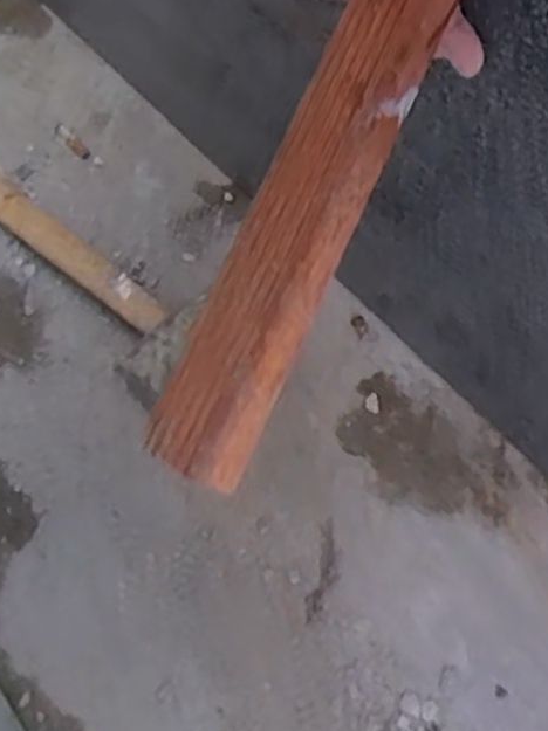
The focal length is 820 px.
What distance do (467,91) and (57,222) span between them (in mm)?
460

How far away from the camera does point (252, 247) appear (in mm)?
281

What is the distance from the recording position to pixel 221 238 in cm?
73.7

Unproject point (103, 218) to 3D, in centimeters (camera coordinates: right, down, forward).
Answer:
(-15.2, -13.5, 74.3)

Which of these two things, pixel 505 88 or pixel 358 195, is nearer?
pixel 358 195

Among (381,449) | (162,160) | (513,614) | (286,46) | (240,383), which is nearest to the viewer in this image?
(240,383)

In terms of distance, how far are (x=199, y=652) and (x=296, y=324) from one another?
0.38 m

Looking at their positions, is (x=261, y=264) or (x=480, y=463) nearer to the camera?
(x=261, y=264)

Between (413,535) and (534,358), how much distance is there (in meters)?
0.17

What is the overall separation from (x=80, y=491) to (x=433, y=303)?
0.968 ft

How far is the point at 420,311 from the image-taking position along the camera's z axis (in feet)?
1.92

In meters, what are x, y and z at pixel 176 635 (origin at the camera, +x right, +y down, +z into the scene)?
(-0.064, 0.179, 0.590)

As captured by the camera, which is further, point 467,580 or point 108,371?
point 108,371

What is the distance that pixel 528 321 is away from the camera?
469mm

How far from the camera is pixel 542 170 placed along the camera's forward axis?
0.36m

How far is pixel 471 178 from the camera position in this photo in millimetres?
417

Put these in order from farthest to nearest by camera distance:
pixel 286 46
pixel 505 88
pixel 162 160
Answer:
pixel 286 46 → pixel 162 160 → pixel 505 88

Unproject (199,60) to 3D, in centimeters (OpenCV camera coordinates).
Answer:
(-8.2, -33.4, 87.1)

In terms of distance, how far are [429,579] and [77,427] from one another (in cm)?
28.7

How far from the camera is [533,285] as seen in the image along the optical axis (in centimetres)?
44.0

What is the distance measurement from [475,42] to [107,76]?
0.59 meters

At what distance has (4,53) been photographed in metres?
0.88

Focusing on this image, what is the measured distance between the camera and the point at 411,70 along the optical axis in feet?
0.89
